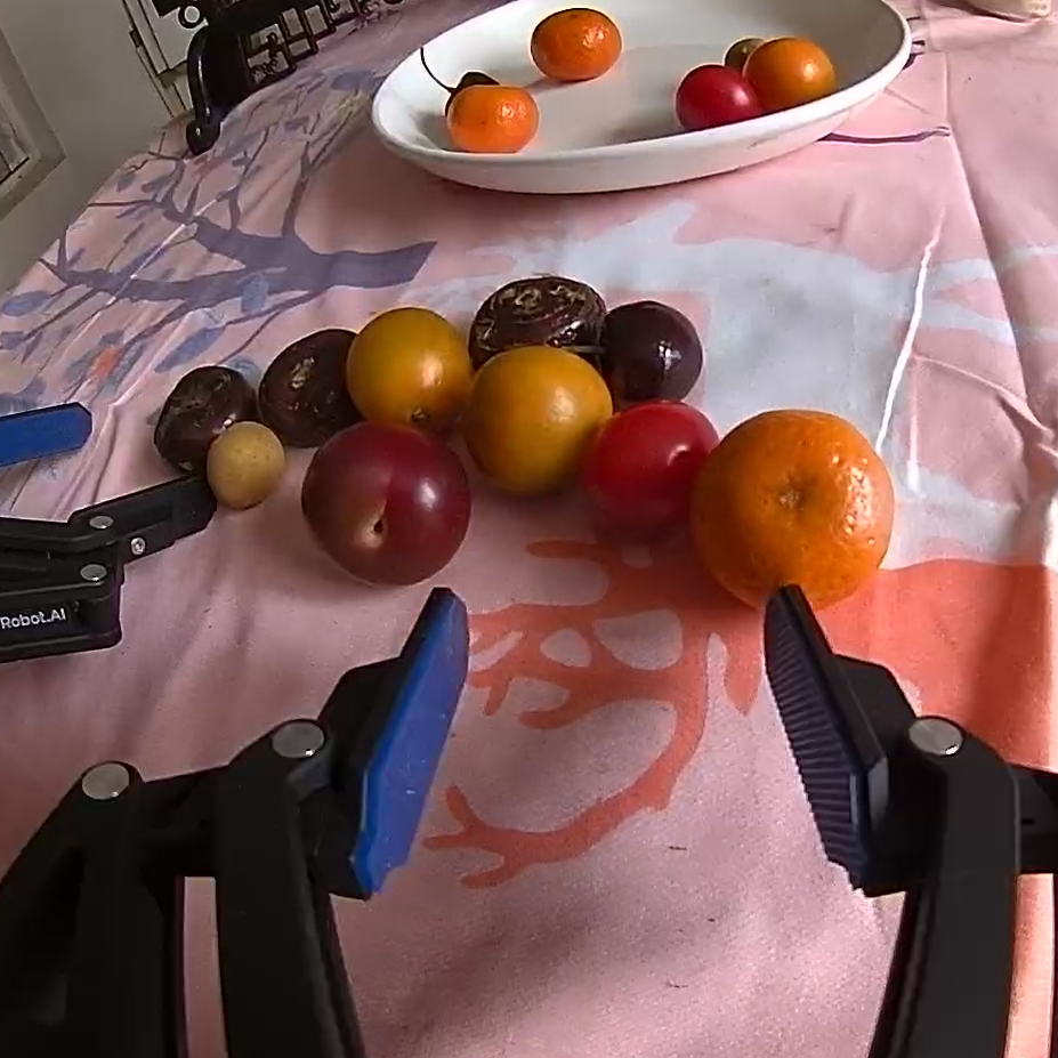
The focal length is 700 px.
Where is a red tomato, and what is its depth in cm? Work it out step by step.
Position in the image: (645, 455)
Endpoints: (617, 537), (671, 402)
Apparent size = √((671 − 617)² + (537 − 402)²) = 145 px
Physical size ≈ 3.2 cm
Distance = focal length × physical size ÷ apparent size = 700 × 3.2 ÷ 145 = 15.4 cm
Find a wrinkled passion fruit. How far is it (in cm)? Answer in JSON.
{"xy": [208, 398], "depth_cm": 20.5}
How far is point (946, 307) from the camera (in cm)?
19.1
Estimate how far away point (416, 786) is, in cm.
8.4
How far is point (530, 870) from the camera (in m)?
0.118
